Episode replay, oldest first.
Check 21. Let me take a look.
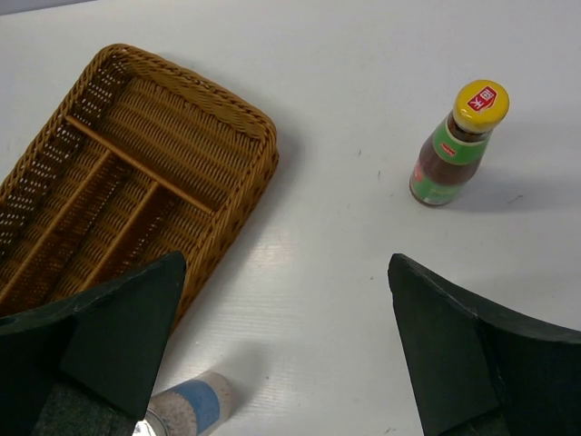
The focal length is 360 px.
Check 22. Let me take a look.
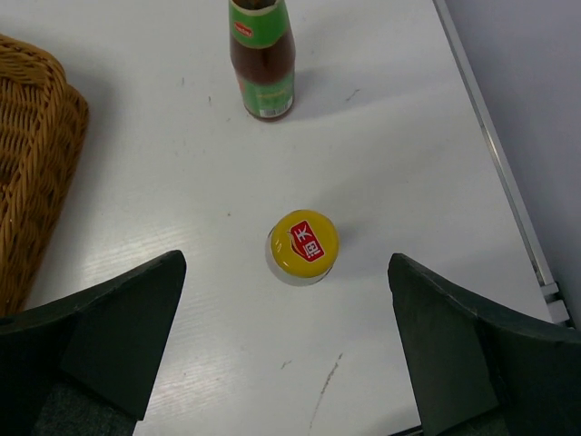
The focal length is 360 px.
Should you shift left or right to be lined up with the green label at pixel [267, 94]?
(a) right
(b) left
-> (b)
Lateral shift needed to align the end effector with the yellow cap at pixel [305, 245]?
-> 0.4 inches to the right
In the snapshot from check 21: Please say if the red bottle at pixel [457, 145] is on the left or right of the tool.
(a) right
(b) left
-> (a)
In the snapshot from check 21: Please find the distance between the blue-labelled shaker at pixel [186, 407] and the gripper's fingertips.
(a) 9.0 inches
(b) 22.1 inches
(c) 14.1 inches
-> (a)
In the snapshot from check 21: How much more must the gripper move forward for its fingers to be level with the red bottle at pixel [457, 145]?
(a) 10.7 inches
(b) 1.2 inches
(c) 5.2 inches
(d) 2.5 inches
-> (c)
